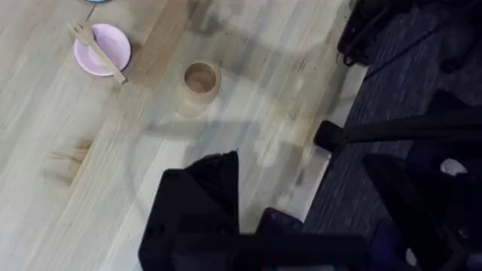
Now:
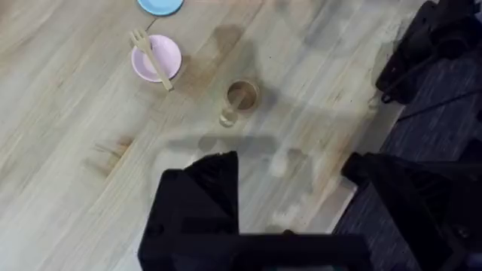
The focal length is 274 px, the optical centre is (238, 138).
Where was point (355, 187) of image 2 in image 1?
[330, 155]
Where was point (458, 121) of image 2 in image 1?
[423, 75]
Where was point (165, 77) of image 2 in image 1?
[115, 69]
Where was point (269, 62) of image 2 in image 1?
[226, 39]
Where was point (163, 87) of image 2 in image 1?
[115, 80]
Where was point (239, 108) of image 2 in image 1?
[200, 91]
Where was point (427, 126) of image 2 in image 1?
[395, 83]
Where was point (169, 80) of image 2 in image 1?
[120, 72]
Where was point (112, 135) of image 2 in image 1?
[68, 140]
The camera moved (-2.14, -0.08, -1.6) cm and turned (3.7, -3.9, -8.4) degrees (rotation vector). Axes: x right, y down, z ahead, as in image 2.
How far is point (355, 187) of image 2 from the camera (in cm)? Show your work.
Match in image 1: (330, 155)
Lens distortion: small
Corrected for the turn = (330, 155) rotated by (-3.7, 3.9, 8.4) degrees = (347, 189)
Parallax in x = 347 - 355 = -8 px, too small to triangulate
Depth ≈ 47.6 cm
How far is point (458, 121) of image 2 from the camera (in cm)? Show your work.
Match in image 1: (423, 75)
Lens distortion: small
Corrected for the turn = (423, 75) rotated by (-3.7, 3.9, 8.4) degrees = (456, 121)
Parallax in x = 456 - 458 = -2 px, too small to triangulate
Depth ≈ 130.8 cm
